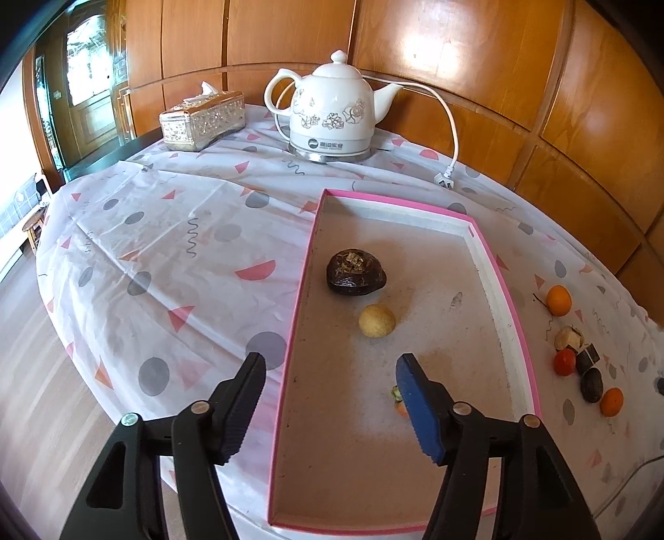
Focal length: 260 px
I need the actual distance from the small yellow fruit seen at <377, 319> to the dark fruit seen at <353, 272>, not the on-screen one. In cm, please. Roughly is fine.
They're about 4 centimeters apart.
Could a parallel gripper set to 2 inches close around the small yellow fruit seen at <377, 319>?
yep
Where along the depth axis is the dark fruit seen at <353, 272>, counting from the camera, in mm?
I'd estimate 198 millimeters.
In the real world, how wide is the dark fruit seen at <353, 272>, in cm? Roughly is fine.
Looks like 5 centimeters.
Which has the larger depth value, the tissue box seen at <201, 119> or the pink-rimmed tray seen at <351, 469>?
The tissue box is farther.
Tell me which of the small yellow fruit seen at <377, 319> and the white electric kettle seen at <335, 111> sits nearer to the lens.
The small yellow fruit, by the look of it.
